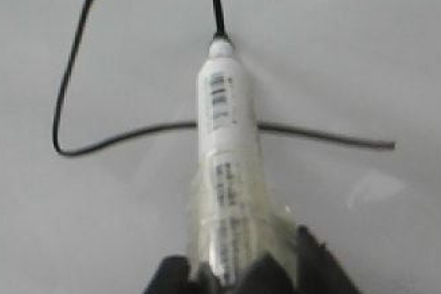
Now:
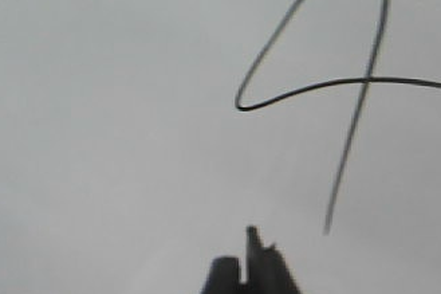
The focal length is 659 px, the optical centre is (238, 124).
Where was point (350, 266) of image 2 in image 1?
out of view
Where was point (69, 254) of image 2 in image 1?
out of view
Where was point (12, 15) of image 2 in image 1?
out of view
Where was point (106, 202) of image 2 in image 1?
out of view
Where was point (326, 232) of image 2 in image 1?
out of view
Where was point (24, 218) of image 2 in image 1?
out of view
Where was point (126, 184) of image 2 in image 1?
out of view
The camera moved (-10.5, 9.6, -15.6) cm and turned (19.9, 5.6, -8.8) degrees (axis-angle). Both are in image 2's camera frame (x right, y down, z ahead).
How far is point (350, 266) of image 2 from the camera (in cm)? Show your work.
Same point in image 1: out of view, so can't triangulate
Depth by eye ~ 38.3 cm
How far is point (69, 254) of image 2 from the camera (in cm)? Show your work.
Same point in image 1: out of view, so can't triangulate
Depth by eye ~ 46.4 cm
